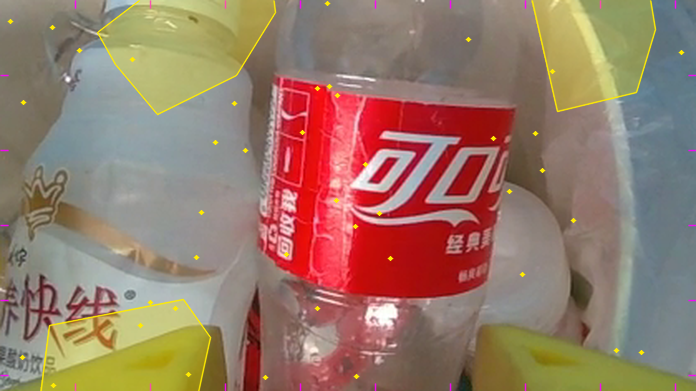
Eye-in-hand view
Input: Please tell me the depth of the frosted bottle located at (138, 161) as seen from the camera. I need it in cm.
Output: About 16.4 cm
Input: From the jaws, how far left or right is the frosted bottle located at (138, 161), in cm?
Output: Left 5.2 cm
